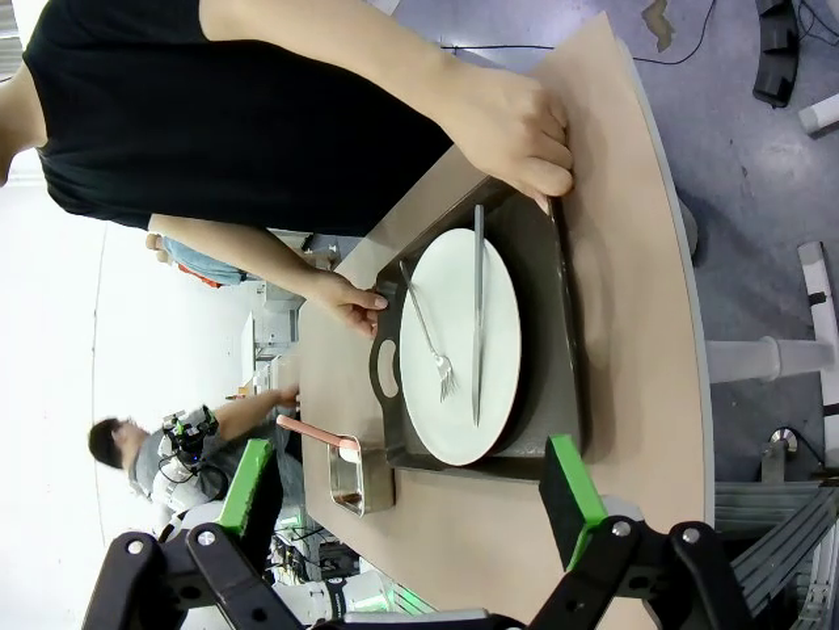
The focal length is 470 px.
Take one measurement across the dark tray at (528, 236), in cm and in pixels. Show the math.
Physical size ≈ 29.6 cm
Opposite edges: (457, 206), (486, 477)
Size in pixels = √((486 − 457)² + (477 − 206)²) = 273 px
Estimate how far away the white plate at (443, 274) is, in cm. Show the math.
Physical size ≈ 25.3 cm
Opposite edges: (460, 229), (460, 465)
Size in pixels = 465 − 229 = 236 px
Depth = focal length × physical size ÷ size in pixels = 470 × 25.3 ÷ 236 = 50.4 cm
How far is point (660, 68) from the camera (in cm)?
115.2
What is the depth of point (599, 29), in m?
0.35
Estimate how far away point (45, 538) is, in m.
3.28
